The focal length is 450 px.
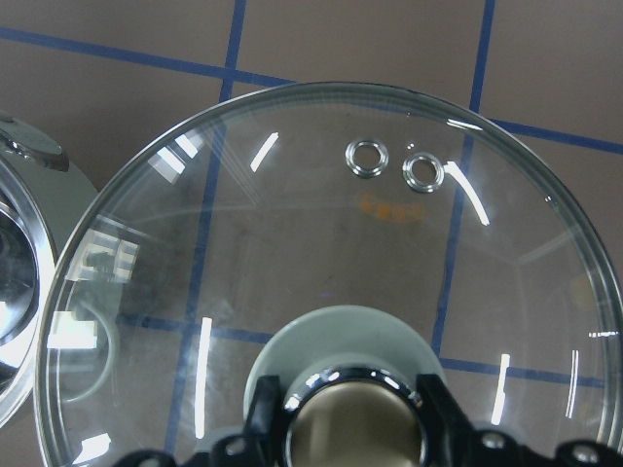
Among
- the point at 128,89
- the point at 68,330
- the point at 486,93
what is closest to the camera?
the point at 68,330

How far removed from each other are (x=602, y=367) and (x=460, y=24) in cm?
35.3

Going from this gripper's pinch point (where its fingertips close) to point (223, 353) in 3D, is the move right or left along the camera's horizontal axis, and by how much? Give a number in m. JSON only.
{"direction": "left", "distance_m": 0.058}

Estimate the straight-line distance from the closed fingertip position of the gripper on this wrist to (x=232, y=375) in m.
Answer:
0.085

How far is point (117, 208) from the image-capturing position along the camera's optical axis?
0.192m

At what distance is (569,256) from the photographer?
0.631 ft

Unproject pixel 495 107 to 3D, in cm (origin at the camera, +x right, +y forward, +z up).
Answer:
(17.4, 43.8, 12.0)

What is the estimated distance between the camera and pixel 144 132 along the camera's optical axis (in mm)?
409

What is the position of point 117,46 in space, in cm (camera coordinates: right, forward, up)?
(-18.1, 40.5, 16.7)

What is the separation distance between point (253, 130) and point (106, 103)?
274 mm

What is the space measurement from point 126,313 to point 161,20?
31.4 cm

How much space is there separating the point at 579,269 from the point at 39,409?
0.229m

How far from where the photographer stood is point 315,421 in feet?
0.408

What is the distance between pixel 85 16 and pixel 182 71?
9.8 cm

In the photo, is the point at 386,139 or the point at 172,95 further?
the point at 172,95

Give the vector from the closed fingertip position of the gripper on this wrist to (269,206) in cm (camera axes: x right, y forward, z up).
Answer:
(-3.3, 5.1, 7.1)

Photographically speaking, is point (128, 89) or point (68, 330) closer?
point (68, 330)

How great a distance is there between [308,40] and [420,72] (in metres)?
0.111

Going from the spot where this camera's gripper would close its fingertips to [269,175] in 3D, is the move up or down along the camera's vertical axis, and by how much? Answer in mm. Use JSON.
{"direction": "up", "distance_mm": 85}

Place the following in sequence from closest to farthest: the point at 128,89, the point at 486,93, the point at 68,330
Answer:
1. the point at 68,330
2. the point at 128,89
3. the point at 486,93

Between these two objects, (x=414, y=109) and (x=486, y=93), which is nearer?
(x=414, y=109)

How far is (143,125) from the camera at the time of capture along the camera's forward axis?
0.409m

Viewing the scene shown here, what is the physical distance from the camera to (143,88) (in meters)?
0.408

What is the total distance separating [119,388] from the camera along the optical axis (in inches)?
7.77

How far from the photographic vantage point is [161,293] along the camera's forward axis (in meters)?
0.212

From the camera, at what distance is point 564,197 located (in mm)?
188

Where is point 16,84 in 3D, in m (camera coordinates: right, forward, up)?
(-0.269, 0.398, 0.131)
